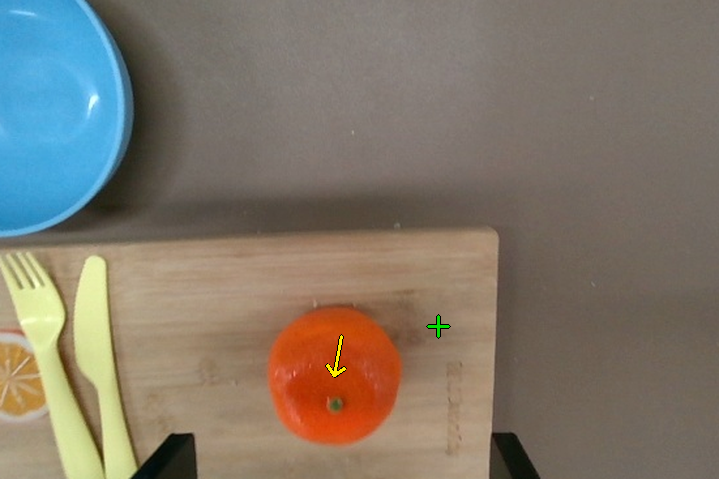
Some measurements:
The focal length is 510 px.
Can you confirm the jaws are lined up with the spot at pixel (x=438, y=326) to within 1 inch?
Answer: nope
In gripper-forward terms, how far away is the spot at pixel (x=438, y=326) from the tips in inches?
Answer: about 6 inches
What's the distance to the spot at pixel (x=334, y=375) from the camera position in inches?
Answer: about 10 inches
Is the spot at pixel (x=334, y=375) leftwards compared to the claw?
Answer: yep
